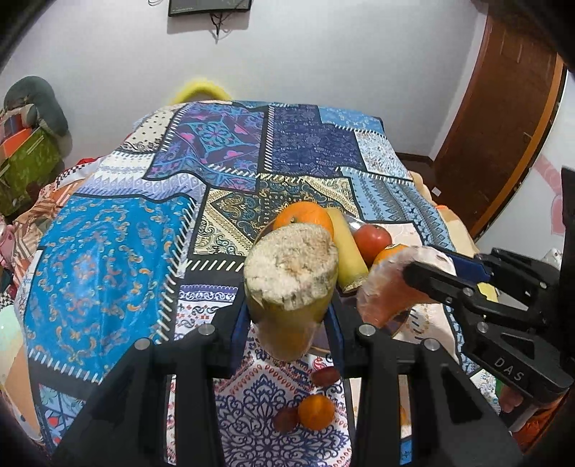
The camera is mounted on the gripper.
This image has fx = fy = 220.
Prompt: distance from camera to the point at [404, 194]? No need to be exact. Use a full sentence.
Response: Along the camera's viewing axis, the point at [404, 194] is 39cm out.

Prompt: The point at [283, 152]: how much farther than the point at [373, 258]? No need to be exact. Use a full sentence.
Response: The additional distance from the camera to the point at [283, 152], beyond the point at [373, 258], is 17cm.

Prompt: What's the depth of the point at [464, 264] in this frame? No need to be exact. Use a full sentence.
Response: The camera sees the point at [464, 264] at a depth of 12cm.

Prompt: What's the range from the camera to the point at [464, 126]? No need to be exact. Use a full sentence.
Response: Seen from the camera, the point at [464, 126] lies at a depth of 133cm.

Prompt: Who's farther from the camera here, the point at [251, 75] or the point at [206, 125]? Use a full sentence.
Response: As for the point at [251, 75] and the point at [206, 125], the farther away is the point at [251, 75].

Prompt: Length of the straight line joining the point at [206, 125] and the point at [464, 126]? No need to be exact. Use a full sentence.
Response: The 3D distance between the point at [206, 125] and the point at [464, 126] comes to 210cm.

